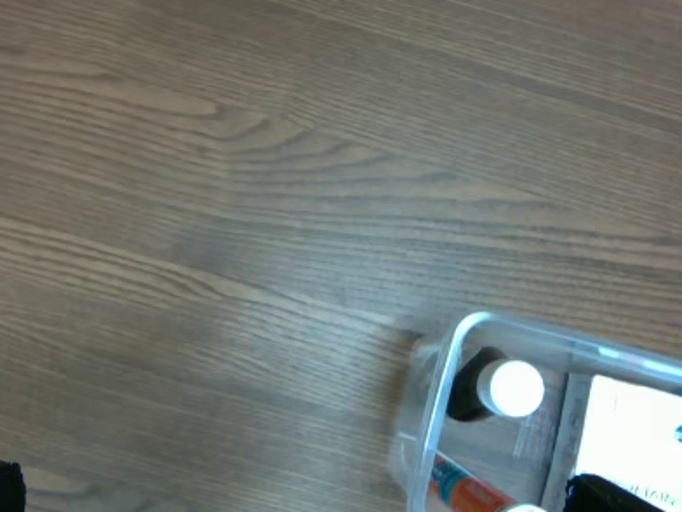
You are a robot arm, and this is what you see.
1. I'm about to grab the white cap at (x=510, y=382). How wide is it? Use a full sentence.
A grasp on the white cap at (x=510, y=382) requires a jaw opening of about 34 millimeters.
